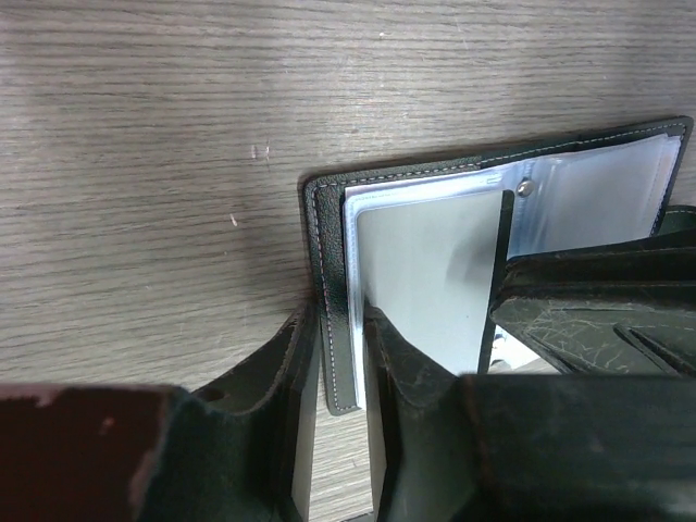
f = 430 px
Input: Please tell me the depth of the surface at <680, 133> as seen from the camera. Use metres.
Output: Roughly 0.168 m.
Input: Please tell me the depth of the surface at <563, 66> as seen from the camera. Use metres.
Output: Roughly 0.141 m.
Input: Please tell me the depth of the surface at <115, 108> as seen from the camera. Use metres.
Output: Roughly 0.104 m.
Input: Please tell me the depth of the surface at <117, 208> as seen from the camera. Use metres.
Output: Roughly 0.115 m.
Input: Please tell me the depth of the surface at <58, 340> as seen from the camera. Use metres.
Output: Roughly 0.126 m.
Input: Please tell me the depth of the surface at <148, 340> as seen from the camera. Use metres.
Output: Roughly 0.136 m.
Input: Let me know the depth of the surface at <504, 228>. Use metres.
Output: I'd estimate 0.158 m.
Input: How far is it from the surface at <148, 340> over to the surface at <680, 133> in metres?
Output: Straight line: 0.213 m.
